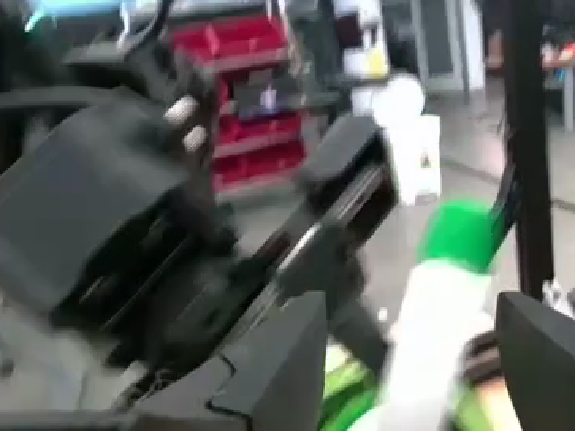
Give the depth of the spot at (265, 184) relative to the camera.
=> 476 cm
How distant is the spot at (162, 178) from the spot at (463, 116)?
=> 547 cm
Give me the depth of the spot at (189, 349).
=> 16 cm
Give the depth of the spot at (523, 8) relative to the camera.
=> 49 cm
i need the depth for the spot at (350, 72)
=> 419 cm
